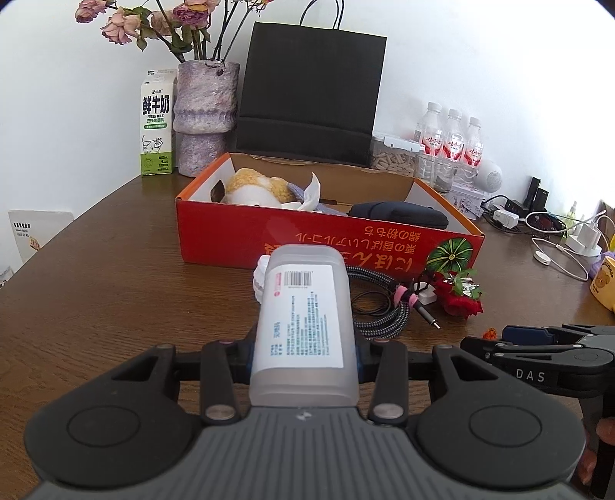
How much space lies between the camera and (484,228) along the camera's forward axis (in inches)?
20.44

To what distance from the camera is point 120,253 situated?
0.28 m

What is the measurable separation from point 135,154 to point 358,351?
74.1cm

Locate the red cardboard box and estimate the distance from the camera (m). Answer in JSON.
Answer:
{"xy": [333, 232], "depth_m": 0.266}

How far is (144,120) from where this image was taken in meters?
0.48

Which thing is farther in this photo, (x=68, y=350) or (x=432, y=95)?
(x=432, y=95)

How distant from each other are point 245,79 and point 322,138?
0.615ft

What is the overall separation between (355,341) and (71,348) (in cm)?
21.7

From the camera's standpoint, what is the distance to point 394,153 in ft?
1.72

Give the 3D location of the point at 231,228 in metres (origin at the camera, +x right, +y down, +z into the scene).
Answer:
(-0.069, -0.028, 0.261)

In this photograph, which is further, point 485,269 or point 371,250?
point 485,269

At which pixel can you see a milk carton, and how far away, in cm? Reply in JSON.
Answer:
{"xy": [156, 123], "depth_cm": 48.7}

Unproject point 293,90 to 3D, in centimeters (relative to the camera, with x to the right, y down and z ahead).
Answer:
(-2.1, -30.7, 46.3)

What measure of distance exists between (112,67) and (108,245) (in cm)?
55.5

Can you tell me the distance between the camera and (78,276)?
23.6 centimetres

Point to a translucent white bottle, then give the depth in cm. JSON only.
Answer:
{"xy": [304, 319], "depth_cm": 10.7}

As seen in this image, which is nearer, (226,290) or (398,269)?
(226,290)

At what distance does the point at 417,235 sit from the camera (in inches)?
10.60

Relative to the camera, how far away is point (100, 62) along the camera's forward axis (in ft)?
1.52

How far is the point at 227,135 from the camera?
53.5 centimetres

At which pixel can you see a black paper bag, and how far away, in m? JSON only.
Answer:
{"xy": [311, 92], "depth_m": 0.466}
